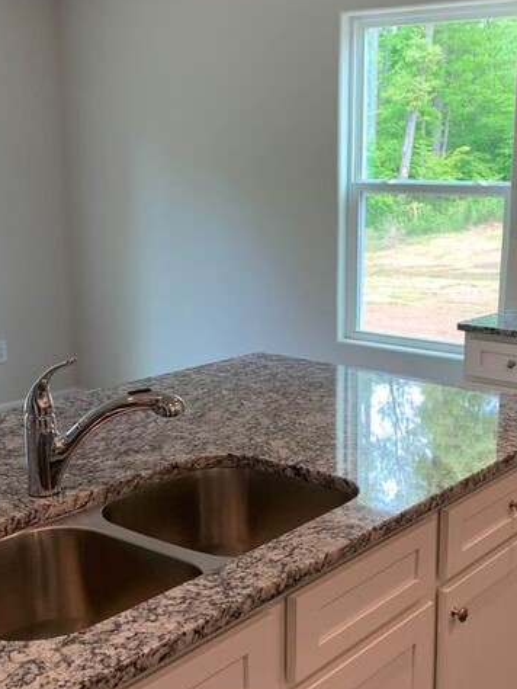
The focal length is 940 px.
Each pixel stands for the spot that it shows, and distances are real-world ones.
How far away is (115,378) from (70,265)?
29.7 inches

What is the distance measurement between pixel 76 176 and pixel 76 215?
229mm

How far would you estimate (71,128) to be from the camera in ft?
18.8

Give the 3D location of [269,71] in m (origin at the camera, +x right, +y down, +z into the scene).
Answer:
(0.06, -1.33, 4.73)

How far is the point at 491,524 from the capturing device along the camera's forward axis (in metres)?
1.89

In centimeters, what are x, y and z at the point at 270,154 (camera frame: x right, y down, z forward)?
(7, -94, 479)

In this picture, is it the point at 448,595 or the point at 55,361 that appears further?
the point at 55,361

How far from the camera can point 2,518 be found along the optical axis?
156 cm

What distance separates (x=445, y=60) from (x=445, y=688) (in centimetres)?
308

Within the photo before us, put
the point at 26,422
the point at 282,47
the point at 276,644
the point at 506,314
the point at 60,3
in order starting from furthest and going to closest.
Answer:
the point at 60,3 → the point at 282,47 → the point at 506,314 → the point at 26,422 → the point at 276,644

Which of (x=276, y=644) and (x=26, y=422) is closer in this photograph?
(x=276, y=644)

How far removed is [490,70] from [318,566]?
3.15 m

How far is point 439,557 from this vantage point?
5.71 ft

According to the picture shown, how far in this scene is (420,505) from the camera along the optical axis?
5.29 feet

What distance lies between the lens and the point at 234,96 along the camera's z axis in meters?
4.89

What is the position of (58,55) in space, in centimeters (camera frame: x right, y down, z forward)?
(-115, -167, 571)

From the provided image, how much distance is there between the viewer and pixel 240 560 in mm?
1379

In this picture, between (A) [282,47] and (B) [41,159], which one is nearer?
(A) [282,47]

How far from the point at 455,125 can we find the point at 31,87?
2.62m

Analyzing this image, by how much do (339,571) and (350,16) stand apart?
3502 mm

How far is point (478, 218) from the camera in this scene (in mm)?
4129

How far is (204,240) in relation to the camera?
515 cm

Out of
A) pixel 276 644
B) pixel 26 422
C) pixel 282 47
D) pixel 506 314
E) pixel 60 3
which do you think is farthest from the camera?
pixel 60 3
